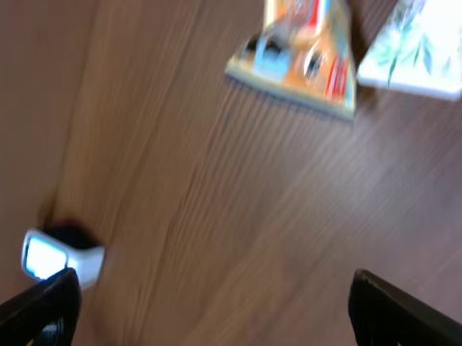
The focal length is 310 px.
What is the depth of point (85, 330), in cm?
69.8
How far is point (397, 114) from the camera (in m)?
0.295
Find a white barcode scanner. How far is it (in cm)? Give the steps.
Location: (60, 248)
Opposite edges: (23, 245), (102, 262)
Size in the image = √((102 − 23)² + (262 − 245)²) = 81 px
Physical size ≈ 14.1 cm
Distance = focal length × physical size ÷ size in the image = 310 × 14.1 ÷ 81 = 54.0 cm
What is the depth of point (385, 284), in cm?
8.0
